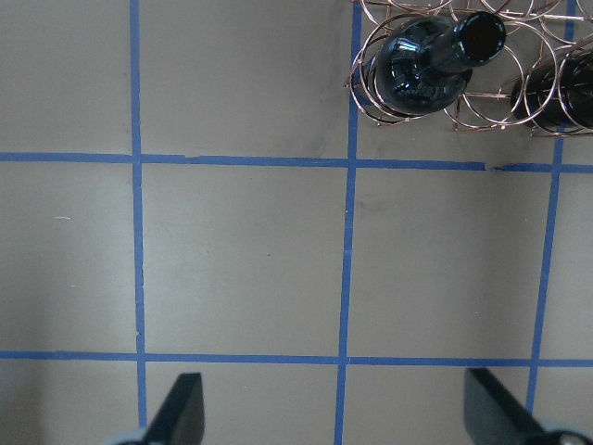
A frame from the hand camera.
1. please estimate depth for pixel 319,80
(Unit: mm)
475 mm
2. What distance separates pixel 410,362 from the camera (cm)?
52.5 cm
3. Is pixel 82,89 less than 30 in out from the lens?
yes
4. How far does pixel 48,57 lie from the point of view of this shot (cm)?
46.7 cm
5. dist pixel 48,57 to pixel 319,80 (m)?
0.298 m
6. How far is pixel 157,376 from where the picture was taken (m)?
0.523 m
